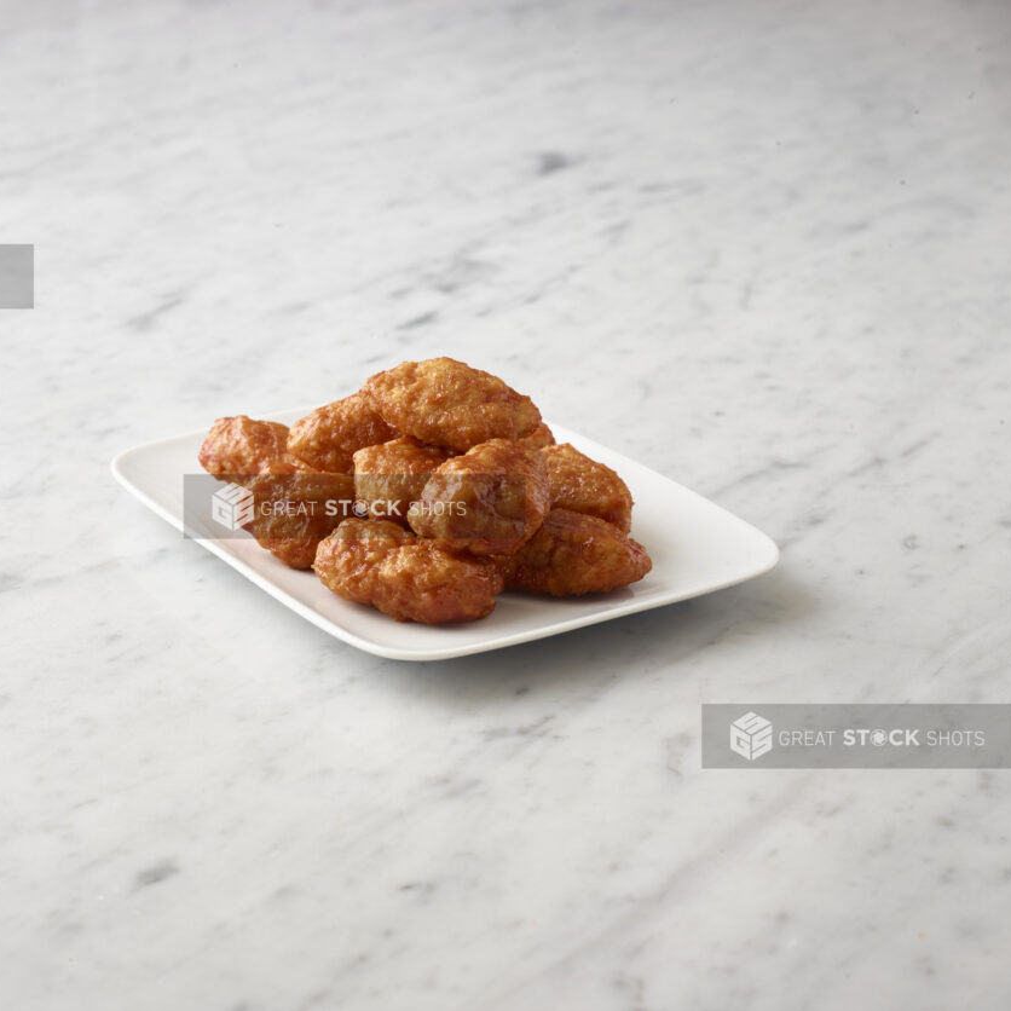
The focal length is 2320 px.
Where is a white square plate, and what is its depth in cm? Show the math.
Location: (518, 619)
Opposite edges: (117, 479), (767, 571)
Size in the image = √((767 - 117)² + (571 - 479)²) = 656 px
Physical size ≈ 26.4 cm
Depth = focal length · physical size / size in the image = 2320 · 26.4 / 656 = 93.4 cm
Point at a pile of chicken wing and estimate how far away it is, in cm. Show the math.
Location: (429, 496)
Opposite edges: (198, 456), (645, 553)
Size in the image = √((645 - 198)² + (553 - 456)²) = 457 px
Physical size ≈ 18.1 cm
Depth = focal length · physical size / size in the image = 2320 · 18.1 / 457 = 91.9 cm
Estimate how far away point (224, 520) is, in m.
0.974
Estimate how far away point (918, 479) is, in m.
1.076
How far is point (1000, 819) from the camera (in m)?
0.817
